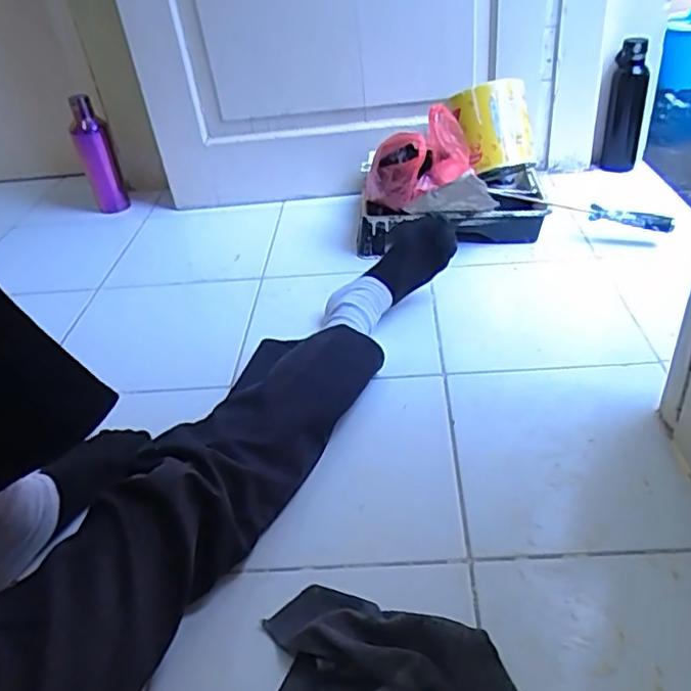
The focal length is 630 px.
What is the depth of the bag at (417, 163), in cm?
107.1
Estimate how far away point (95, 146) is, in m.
1.301
